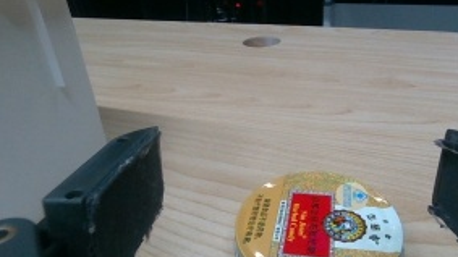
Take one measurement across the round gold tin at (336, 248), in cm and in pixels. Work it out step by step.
True span ~ 6.5 cm
Opposite edges: (237, 248), (402, 248)
Apparent span = 402 - 237 = 165 px
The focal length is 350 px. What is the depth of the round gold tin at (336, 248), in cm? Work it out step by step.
Distance from the camera = focal length * true span / apparent span = 350 * 6.5 / 165 = 13.8 cm
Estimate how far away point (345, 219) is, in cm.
15.1
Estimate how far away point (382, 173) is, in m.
0.216
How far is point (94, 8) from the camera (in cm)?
194.8
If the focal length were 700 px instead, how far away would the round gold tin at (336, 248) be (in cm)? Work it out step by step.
Distance from the camera = focal length * true span / apparent span = 700 * 6.5 / 165 = 27.6 cm
